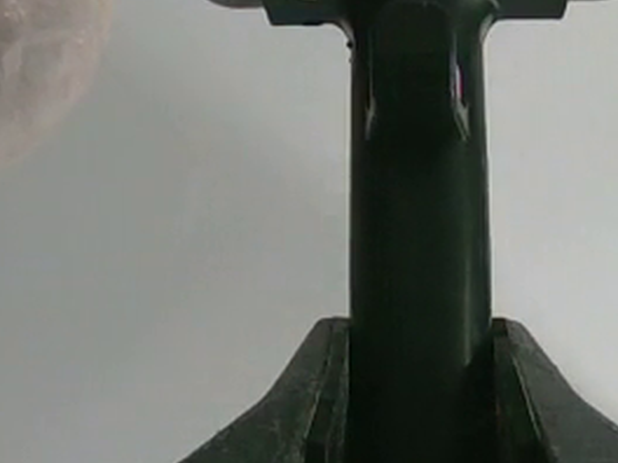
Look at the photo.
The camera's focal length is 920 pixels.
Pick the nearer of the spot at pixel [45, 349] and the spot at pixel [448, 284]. the spot at pixel [448, 284]
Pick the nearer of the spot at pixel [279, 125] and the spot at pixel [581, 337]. the spot at pixel [279, 125]
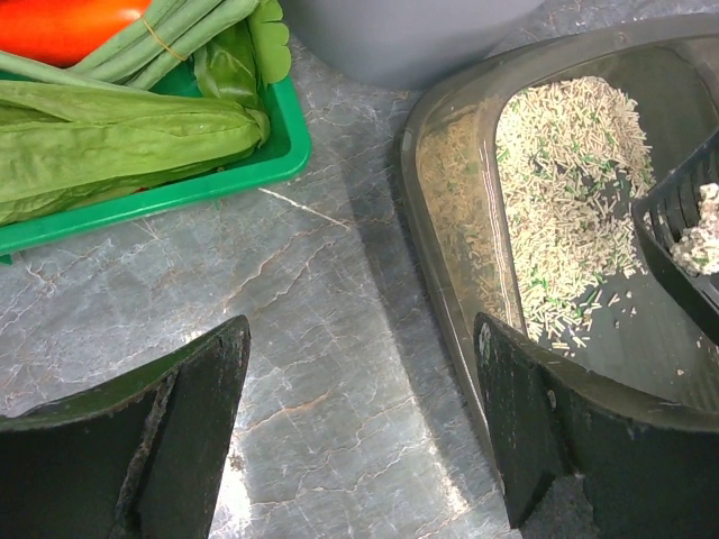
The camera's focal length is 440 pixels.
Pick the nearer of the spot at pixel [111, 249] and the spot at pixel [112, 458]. the spot at pixel [112, 458]
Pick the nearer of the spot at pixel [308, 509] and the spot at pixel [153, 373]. the spot at pixel [153, 373]
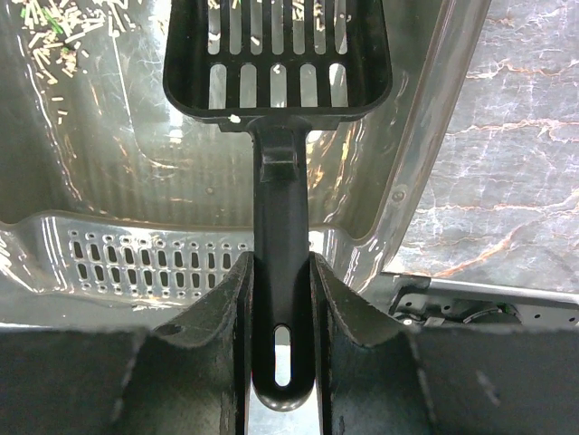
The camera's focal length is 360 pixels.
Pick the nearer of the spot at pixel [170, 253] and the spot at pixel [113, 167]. the spot at pixel [170, 253]
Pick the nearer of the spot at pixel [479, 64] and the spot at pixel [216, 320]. the spot at pixel [216, 320]
